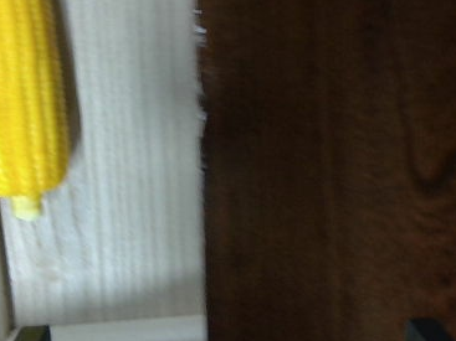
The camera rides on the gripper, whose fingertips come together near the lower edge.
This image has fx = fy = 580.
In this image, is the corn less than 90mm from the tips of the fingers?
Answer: No
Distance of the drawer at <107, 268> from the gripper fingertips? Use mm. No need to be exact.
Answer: About 163mm.
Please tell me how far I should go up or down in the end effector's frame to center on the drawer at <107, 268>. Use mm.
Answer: 36mm down.
